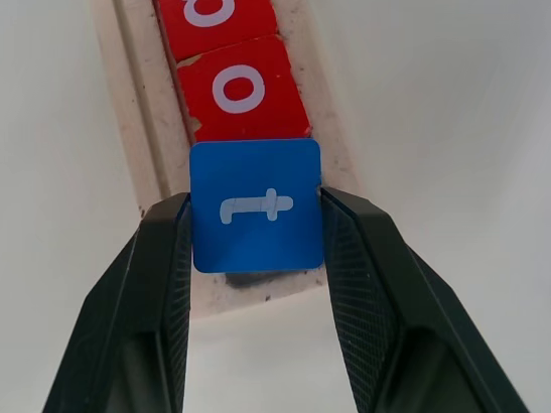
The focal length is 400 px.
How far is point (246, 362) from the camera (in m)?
0.100
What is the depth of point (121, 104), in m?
0.116
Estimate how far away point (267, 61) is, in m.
0.109
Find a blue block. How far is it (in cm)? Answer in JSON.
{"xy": [267, 229], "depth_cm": 9.4}
